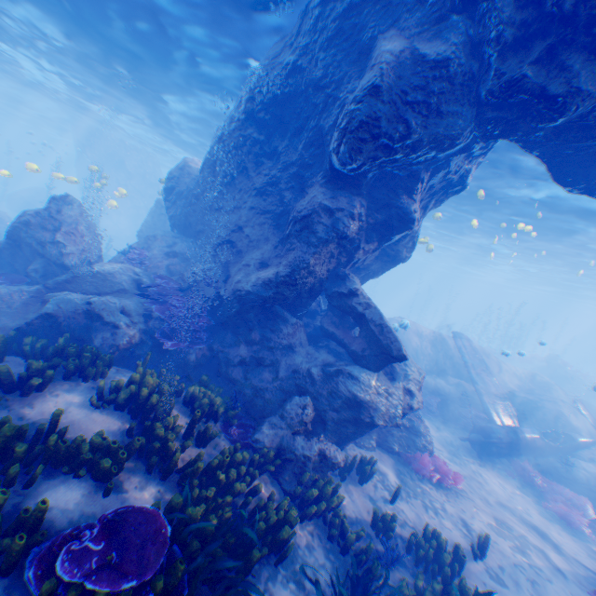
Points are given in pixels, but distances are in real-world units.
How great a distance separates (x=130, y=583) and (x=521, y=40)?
1041 cm

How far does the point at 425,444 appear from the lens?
10.5m

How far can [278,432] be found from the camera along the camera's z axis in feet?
23.9

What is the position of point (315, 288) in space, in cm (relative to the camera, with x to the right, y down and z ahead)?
(54, -31, 930)

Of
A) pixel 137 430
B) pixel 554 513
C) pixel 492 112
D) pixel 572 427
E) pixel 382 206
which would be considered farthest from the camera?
pixel 572 427

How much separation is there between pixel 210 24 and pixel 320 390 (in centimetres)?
1362

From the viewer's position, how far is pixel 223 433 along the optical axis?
23.6 ft

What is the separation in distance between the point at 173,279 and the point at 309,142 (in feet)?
22.2

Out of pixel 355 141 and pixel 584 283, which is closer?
pixel 355 141

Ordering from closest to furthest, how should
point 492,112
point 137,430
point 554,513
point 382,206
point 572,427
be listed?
point 137,430
point 492,112
point 382,206
point 554,513
point 572,427

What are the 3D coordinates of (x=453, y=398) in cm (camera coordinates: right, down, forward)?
(881, 569, 1694)

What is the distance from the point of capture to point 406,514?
26.2 ft

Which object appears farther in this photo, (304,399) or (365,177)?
(365,177)

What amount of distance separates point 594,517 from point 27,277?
2361 cm

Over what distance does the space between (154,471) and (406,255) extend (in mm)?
10895

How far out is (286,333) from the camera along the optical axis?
9461mm

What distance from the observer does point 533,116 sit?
6.34 m

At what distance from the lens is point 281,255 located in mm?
9375

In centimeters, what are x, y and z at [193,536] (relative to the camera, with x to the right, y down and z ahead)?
(-159, 363, 452)

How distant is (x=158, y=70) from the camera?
16.0m

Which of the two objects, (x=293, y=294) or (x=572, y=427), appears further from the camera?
(x=572, y=427)

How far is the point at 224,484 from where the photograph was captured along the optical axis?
18.5ft

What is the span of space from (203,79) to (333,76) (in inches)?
420
